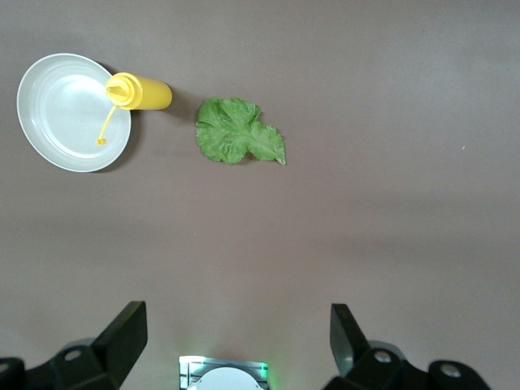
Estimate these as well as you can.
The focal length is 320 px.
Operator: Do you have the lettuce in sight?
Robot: Yes
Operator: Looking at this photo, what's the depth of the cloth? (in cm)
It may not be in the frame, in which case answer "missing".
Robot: missing
